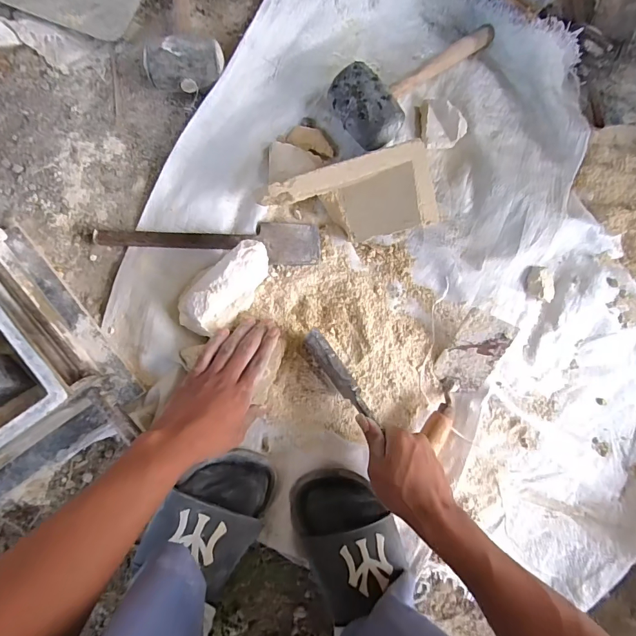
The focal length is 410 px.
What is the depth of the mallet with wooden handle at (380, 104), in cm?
55.8
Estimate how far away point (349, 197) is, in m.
0.459
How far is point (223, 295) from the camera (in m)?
0.461
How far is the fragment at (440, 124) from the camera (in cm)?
57.4
